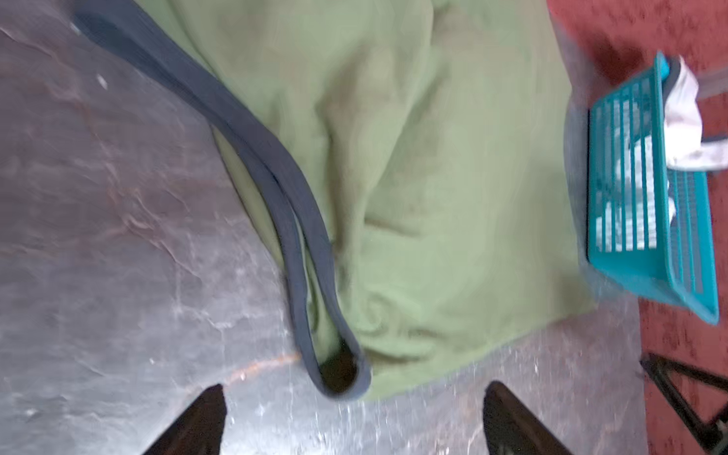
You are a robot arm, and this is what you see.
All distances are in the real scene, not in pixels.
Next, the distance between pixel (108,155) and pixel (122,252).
about 5.0 cm
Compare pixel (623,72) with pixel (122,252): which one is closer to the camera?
pixel (122,252)
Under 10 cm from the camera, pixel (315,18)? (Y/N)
N
